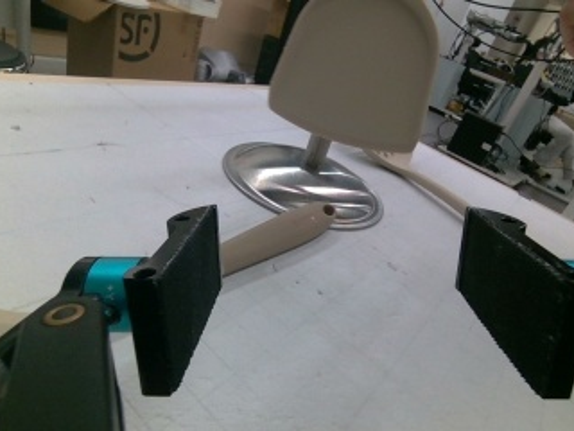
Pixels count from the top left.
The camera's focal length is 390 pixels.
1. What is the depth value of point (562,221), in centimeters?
50.4 cm
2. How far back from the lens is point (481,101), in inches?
139.4 in
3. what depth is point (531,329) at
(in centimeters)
7.5 cm
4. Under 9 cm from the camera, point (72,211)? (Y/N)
N
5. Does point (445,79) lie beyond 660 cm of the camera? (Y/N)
N
